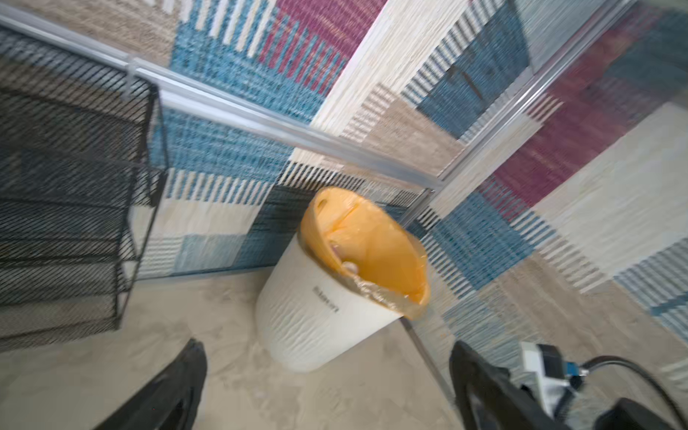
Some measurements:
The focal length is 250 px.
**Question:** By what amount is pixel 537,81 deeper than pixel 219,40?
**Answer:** About 36.9 centimeters

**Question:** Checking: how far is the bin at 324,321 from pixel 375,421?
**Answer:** About 32.4 centimeters

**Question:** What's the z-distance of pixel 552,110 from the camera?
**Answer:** About 67.9 centimeters

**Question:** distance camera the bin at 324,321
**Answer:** About 41.8 centimeters

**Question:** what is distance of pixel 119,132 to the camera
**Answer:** About 28.3 centimeters

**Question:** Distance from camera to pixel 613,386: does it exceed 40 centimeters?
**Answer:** Yes

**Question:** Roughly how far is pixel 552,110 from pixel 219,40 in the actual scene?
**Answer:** About 79.8 centimeters

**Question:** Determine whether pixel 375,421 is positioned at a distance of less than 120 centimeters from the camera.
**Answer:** Yes

